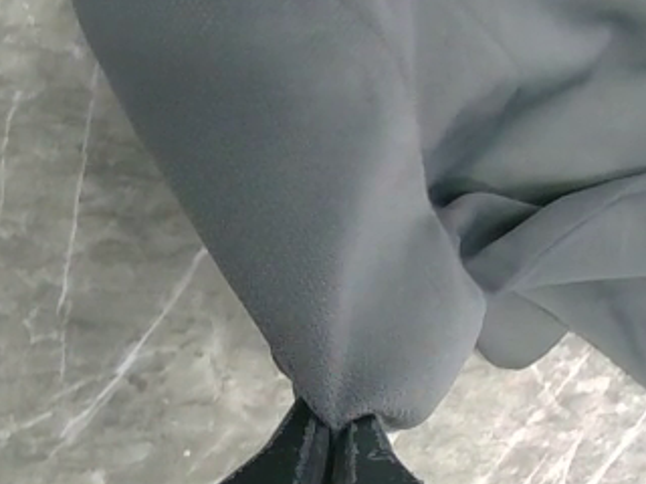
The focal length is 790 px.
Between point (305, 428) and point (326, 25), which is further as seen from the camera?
point (326, 25)

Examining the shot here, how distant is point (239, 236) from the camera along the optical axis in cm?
17.7

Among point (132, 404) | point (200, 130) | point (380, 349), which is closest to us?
point (380, 349)

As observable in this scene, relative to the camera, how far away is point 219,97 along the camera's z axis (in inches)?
7.74

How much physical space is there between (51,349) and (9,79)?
0.291 feet

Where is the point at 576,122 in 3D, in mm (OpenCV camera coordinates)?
(110, -52, 340)

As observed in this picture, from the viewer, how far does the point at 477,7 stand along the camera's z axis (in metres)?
0.305

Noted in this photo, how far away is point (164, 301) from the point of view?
0.933 feet

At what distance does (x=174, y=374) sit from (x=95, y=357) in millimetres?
30

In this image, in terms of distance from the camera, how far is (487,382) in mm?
373

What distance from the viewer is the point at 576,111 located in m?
0.339

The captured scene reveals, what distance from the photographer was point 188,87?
0.664ft

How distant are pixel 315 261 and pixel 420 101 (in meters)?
0.153

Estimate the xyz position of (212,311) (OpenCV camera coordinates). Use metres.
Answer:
(-0.040, 0.026, 0.294)

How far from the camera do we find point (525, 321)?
36.1cm

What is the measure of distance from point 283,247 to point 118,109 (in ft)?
0.367

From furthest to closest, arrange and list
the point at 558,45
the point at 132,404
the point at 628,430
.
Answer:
the point at 628,430 > the point at 558,45 > the point at 132,404

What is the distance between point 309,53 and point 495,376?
0.225 m

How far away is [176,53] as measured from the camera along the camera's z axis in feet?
0.680

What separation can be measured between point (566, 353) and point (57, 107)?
0.884 ft

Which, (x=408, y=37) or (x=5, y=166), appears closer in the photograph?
(x=5, y=166)

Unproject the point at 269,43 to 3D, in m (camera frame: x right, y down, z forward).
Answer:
(-0.013, -0.048, 0.200)

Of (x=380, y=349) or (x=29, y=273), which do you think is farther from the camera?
(x=29, y=273)
